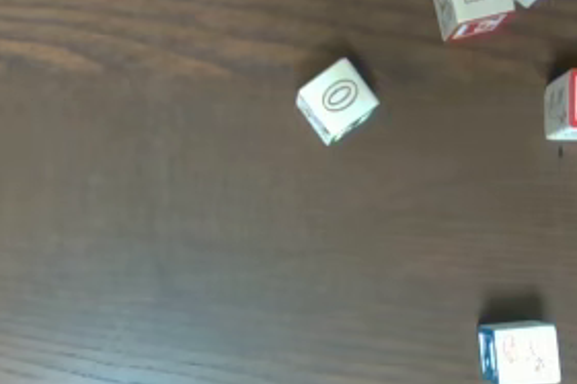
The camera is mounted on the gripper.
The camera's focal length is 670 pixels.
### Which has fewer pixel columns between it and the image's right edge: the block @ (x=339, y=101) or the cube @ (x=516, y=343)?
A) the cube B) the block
A) the cube

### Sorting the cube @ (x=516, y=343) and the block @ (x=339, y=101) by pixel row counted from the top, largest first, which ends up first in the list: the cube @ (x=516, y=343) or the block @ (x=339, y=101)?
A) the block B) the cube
B) the cube

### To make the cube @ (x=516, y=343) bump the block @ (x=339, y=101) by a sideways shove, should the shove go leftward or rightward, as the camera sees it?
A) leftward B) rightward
A) leftward

